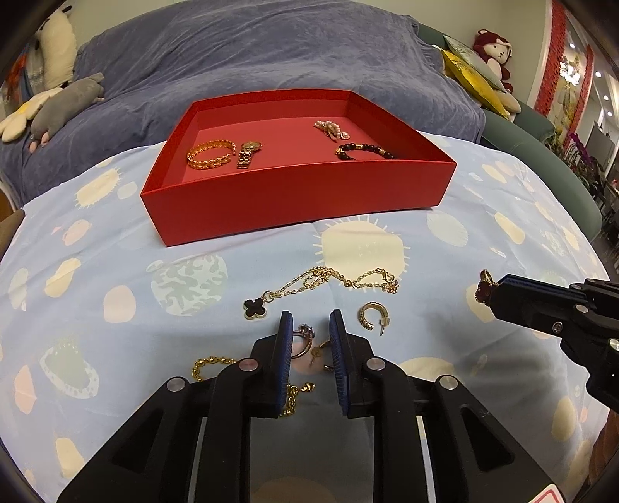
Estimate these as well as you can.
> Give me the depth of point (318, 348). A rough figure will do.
Its depth is about 12 centimeters.
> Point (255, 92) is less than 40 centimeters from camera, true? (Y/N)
Y
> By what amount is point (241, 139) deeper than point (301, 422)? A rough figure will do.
by 17 centimeters
